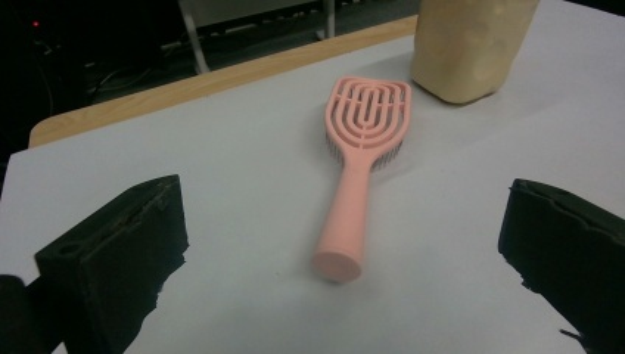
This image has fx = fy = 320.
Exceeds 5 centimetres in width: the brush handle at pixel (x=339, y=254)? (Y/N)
N
